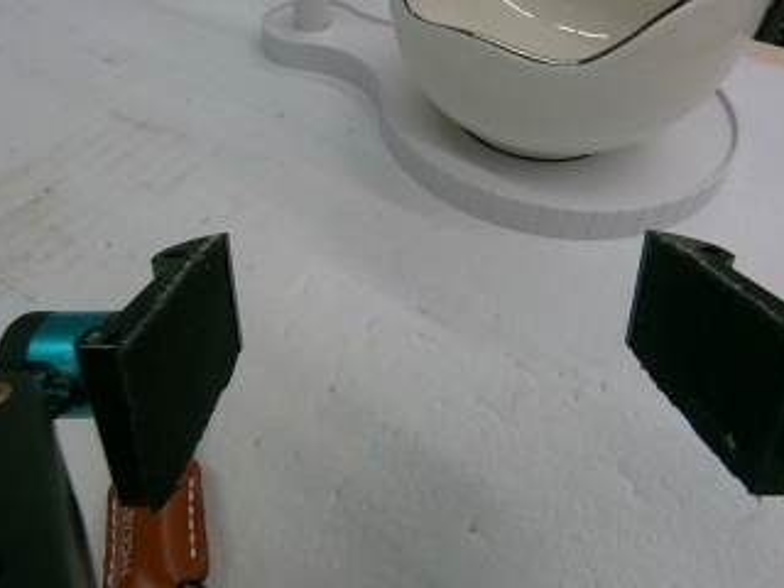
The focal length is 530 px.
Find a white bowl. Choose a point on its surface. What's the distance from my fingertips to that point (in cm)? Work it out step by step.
Where the fingertips would meet: pixel (433, 324), depth ~ 11.2 cm
White bowl: pixel (562, 77), depth ~ 16.7 cm
Forward = object depth - fingertip depth = 16.7 - 11.2 = 5.5 cm
Right of the fingertips ~ 4.5 cm
Down from the fingertips ~ -7.4 cm
Distance = sqrt(forward**2 + right**2 + down**2) = sqrt(5.5**2 + 4.5**2 + (-7.4)**2) = 10.3 cm
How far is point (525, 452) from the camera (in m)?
0.154
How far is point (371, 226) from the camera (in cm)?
21.2
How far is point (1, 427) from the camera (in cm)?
6.0
